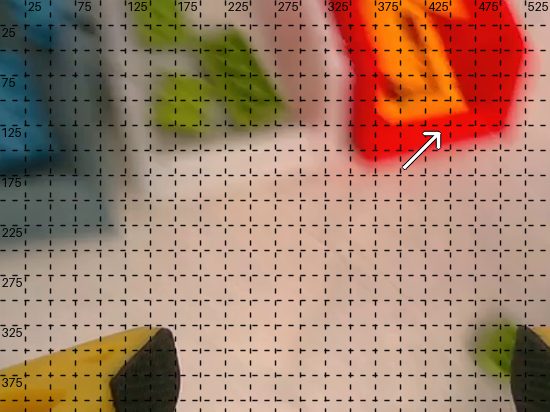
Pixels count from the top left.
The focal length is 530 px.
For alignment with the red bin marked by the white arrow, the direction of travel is right.
